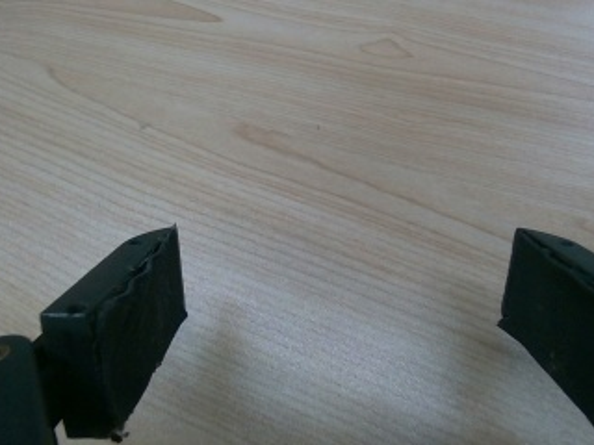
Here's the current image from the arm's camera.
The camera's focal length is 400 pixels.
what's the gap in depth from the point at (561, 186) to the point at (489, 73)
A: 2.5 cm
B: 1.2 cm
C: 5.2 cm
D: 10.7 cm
A
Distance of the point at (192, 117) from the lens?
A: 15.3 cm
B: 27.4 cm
A
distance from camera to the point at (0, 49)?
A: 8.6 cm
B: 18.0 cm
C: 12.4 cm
B
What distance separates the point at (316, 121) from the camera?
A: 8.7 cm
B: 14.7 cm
B
